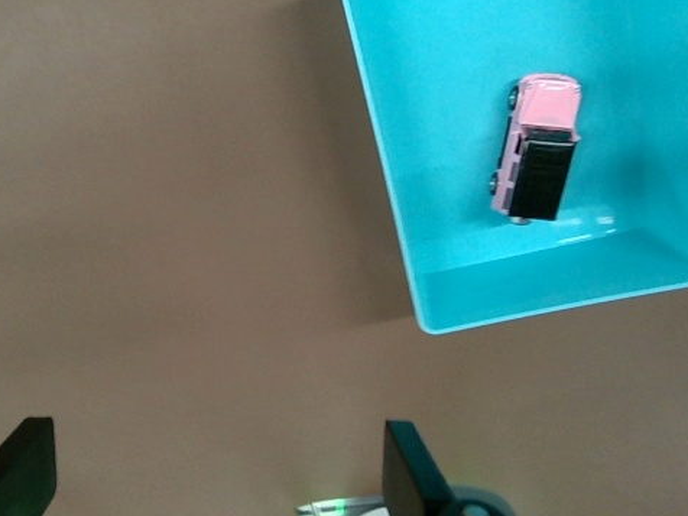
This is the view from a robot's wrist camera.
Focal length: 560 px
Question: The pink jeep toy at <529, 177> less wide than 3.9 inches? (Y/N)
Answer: Y

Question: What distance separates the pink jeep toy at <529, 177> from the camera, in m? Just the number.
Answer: 0.448

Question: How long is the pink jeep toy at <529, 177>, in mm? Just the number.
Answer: 124

